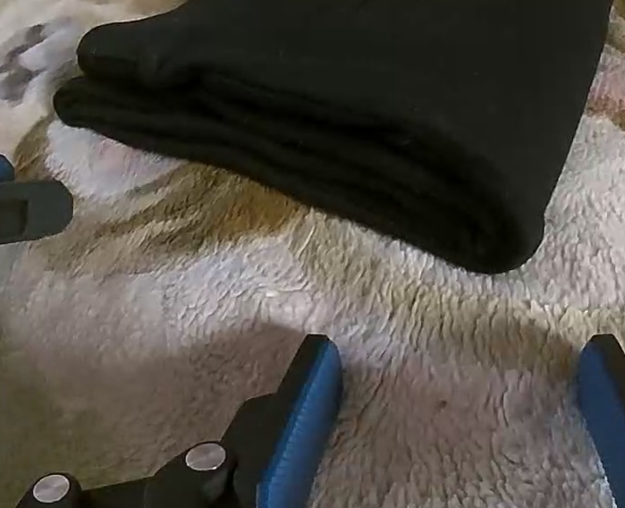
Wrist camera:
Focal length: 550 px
(1) Is point (138, 385) further away from the camera than point (316, 49)? Reply YES or NO.
Solution: NO
(2) Along the viewing direction, how far away is point (451, 493)? Reply in plain English.
Solution: Measured from the camera, point (451, 493) is 3.9 inches away.
(3) How far into the scene is point (388, 270), counting from the camera? Reply in plain English.
Solution: Measured from the camera, point (388, 270) is 5.5 inches away.
